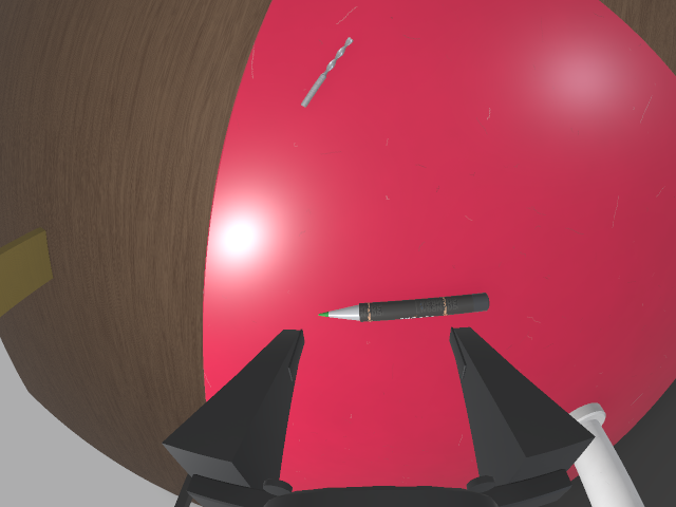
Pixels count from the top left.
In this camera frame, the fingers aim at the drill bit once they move up.
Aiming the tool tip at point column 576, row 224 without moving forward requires 0.169 m to the right and 0.011 m up.
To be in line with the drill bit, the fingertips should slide 0.034 m to the left.
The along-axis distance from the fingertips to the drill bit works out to 0.113 m.
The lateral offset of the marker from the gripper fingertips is 0.029 m to the right.
